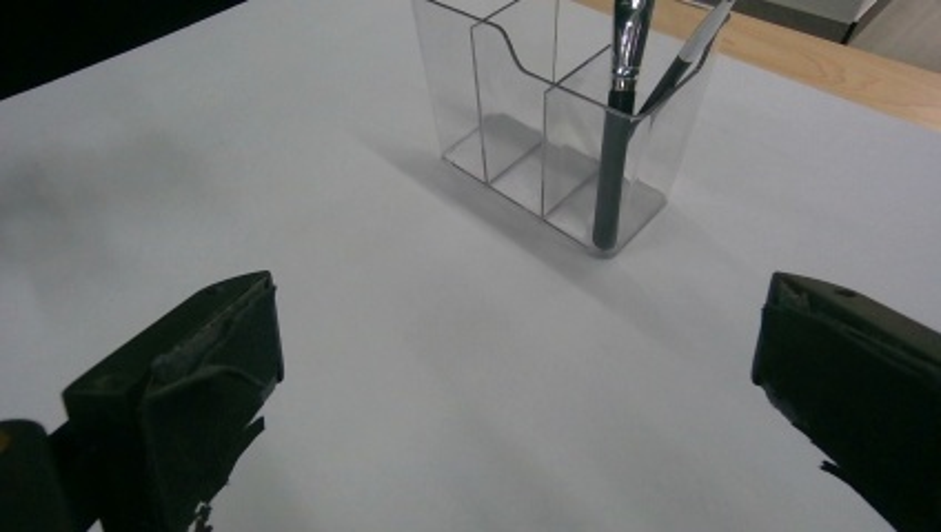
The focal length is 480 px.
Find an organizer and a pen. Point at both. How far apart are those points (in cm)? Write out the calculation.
Organizer: pixel (551, 105), depth ≈ 19.7 cm
Pen: pixel (624, 23), depth ≈ 20.1 cm
Offset in the image plane ≈ 4.8 cm
Depth offset = 20.1 − 19.7 = 0.4 cm
Total distance = √(offset in the image plane² + depth offset²) = √(4.8² + 0.4²) = 4.8 cm
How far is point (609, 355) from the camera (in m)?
0.212
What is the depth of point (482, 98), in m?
0.229
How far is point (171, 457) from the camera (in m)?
0.060
